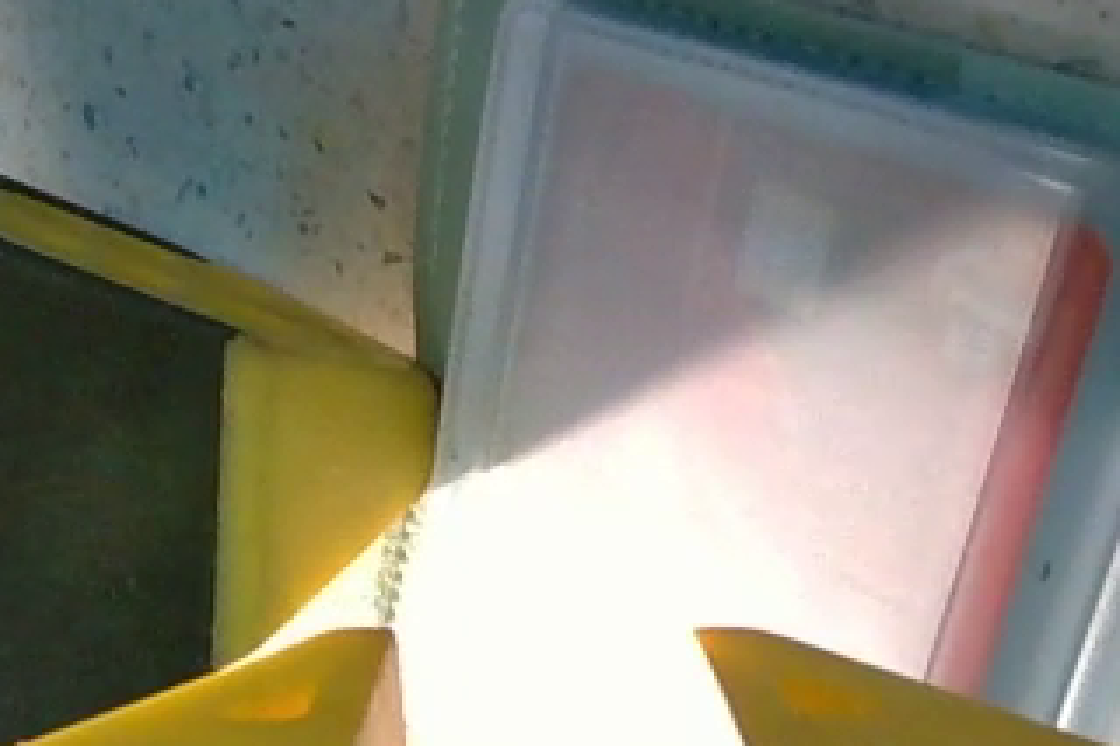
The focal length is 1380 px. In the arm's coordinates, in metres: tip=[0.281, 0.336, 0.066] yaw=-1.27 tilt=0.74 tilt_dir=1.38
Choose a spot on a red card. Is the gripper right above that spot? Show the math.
Red card: at (1023, 460)
Going straight down, the gripper lands at: (831, 516)
Gap right in the image ~ 0.018 m
Gap up in the image ~ 0.009 m
Image right, in the arm's axes = (cos(yaw), sin(yaw)) = (cos(-1.27), sin(-1.27)) = (0.296, -0.955)
Image up, in the arm's axes = (-sin(yaw), cos(yaw)) = (0.955, 0.296)
Move = gap right * image right + gap up * image up = 0.018 * (0.296, -0.955) + 0.009 * (0.955, 0.296) = (0.014, -0.015) m
Goal = tip + move = (0.281, 0.336) + (0.014, -0.015) = (0.295, 0.321) m
Length of the move = sqrt(0.014**2 + (-0.015)**2) = 0.021 m
Lined up (within 0.02 m)? 0.021 >= 0.02, so no
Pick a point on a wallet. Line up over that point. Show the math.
Wallet: at (803, 1)
Going straight down, the gripper lands at: (831, 516)
Gap right in the image ~ -0.009 m
Gap up in the image ~ 0.047 m
Image right, in the arm's axes = (cos(yaw), sin(yaw)) = (cos(-1.27), sin(-1.27)) = (0.296, -0.955)
Image up, in the arm's axes = (-sin(yaw), cos(yaw)) = (0.955, 0.296)
Move = gap right * image right + gap up * image up = -0.009 * (0.296, -0.955) + 0.047 * (0.955, 0.296) = (0.042, 0.023) m
Goal = tip + move = (0.281, 0.336) + (0.042, 0.023) = (0.323, 0.359) m
Length of the move = sqrt(0.042**2 + 0.023**2) = 0.048 m
Already lined up (within 0.02 m)? 0.048 >= 0.02, so no
